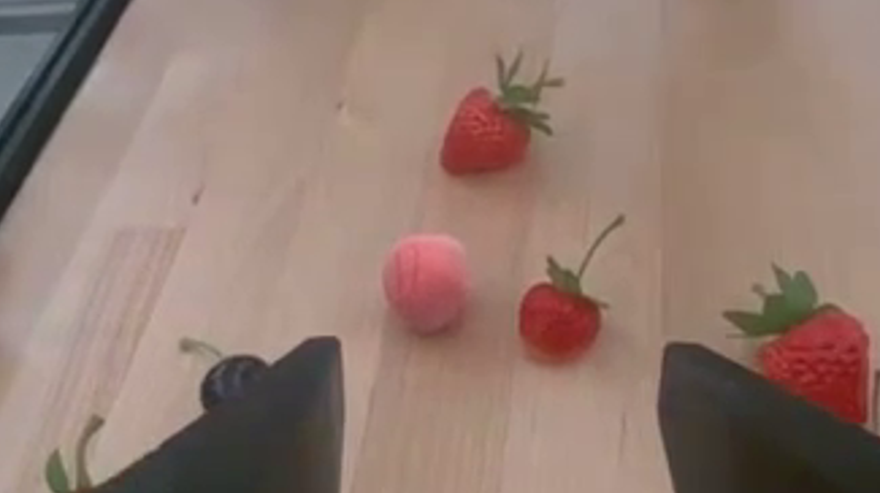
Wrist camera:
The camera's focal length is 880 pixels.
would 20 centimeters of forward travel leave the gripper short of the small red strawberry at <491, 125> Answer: Yep.
